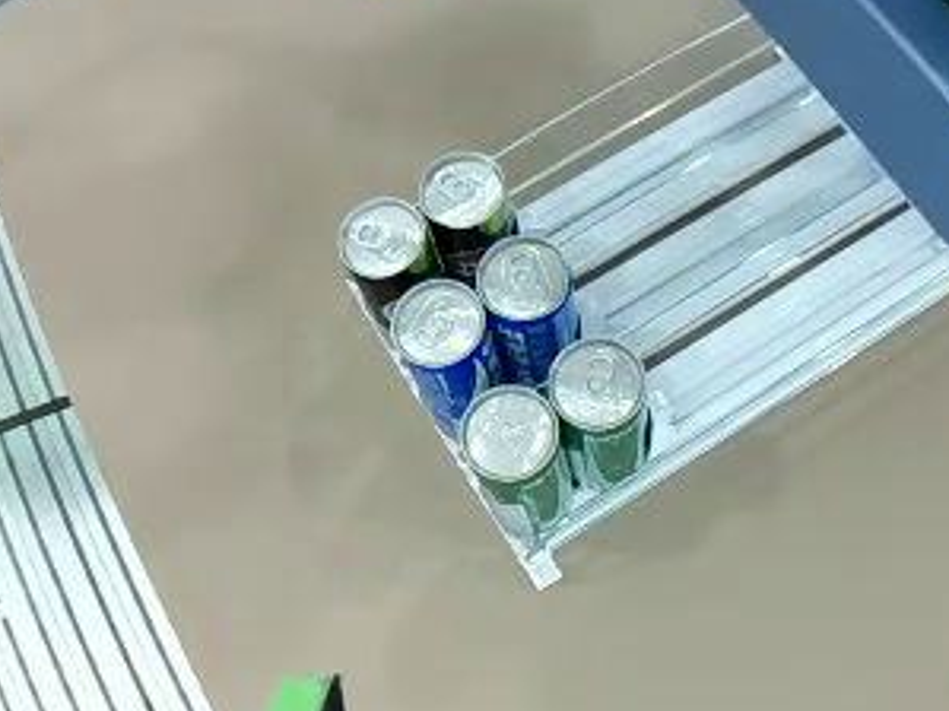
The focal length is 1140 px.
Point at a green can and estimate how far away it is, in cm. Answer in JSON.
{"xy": [506, 430], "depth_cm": 58.9}
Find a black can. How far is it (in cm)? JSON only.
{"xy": [388, 245], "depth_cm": 64.4}
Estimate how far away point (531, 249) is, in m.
0.624
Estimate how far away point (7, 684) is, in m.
0.811
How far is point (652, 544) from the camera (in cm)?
71.0
